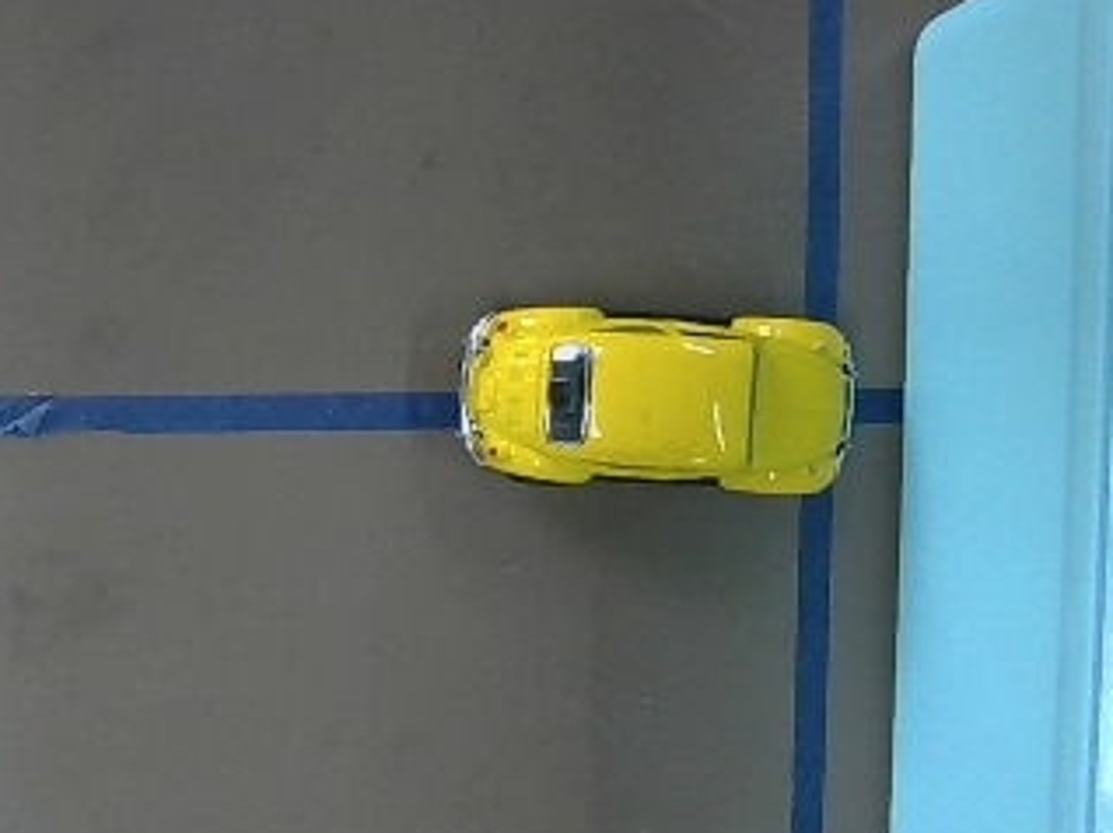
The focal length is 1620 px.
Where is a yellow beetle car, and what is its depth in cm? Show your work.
Position in the image: (579, 390)
Edge pixels: (460, 391), (851, 408)
Size in pixels = √((851 - 460)² + (408 - 391)²) = 391 px
True size ≈ 10.5 cm
Distance = focal length · true size / size in pixels = 1620 · 10.5 / 391 = 43.5 cm
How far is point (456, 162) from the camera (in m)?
0.434
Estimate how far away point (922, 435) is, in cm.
45.1
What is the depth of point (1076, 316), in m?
0.375
